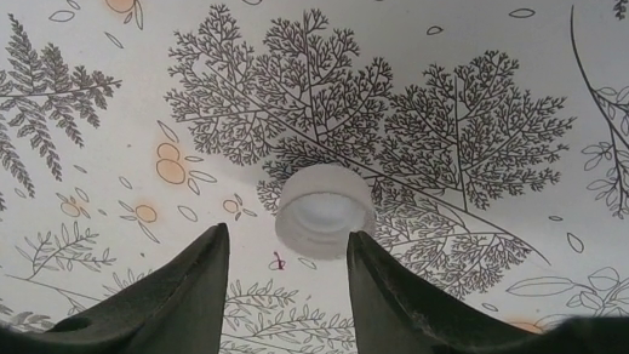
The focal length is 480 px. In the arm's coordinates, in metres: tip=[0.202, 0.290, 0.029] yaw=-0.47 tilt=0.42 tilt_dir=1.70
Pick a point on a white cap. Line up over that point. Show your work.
White cap: pixel (324, 209)
Spot straight below the gripper: (296, 217)
Offset right in the image ≈ 0.009 m
Offset up in the image ≈ 0.004 m
Image right, in the arm's axes = (cos(yaw), sin(yaw)) = (cos(-0.47), sin(-0.47)) = (0.892, -0.453)
Image up, in the arm's axes = (-sin(yaw), cos(yaw)) = (0.453, 0.892)
Move = offset right × image right + offset up × image up = 0.009 × (0.892, -0.453) + 0.004 × (0.453, 0.892) = (0.010, -0.001) m
Target = tip + move = (0.202, 0.290) + (0.010, -0.001) = (0.212, 0.289) m
Distance to move = √(0.010² + (-0.001)²) = 0.010 m
Lined up already (within 0.02 m)? 0.010 < 0.02, so yes
